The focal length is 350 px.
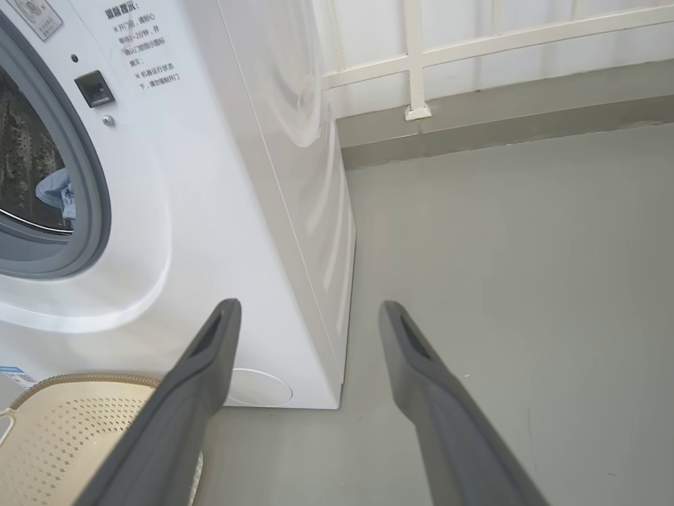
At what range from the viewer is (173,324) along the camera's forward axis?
368mm

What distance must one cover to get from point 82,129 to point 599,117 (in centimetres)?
99.8

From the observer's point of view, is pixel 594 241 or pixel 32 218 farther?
pixel 594 241

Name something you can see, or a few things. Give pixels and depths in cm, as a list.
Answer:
- low kerb (466,119): 88.1 cm

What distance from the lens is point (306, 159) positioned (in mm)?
401

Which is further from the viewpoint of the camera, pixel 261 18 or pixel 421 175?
pixel 421 175

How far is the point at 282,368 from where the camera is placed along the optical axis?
1.351ft

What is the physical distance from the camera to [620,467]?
1.277ft

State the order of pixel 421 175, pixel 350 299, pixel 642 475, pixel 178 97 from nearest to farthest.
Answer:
pixel 178 97
pixel 642 475
pixel 350 299
pixel 421 175

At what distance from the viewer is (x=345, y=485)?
16.67 inches

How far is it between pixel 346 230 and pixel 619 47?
0.870m

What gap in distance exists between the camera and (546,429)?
0.431 m

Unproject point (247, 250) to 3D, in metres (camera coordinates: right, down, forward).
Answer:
(-0.077, -0.002, 0.292)

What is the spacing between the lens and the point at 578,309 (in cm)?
53.3

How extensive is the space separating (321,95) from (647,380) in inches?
22.03

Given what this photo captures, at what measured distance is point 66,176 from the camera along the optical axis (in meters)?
0.383

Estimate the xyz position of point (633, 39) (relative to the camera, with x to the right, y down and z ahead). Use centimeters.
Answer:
(72.8, -52.4, 88.6)

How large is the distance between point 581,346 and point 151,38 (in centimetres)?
58.6
